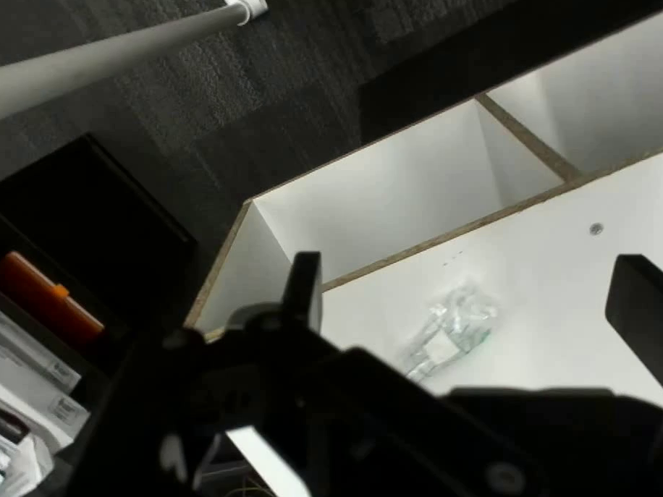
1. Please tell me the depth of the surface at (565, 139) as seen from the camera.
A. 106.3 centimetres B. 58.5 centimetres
B
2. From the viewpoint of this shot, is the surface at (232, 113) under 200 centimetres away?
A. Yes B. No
A
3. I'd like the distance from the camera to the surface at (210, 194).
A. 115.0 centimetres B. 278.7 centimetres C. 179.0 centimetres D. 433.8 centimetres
A
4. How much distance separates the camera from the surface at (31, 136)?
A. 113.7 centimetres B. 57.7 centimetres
A
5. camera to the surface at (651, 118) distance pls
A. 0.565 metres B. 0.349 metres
A
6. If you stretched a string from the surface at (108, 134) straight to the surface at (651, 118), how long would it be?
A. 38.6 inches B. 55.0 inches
A
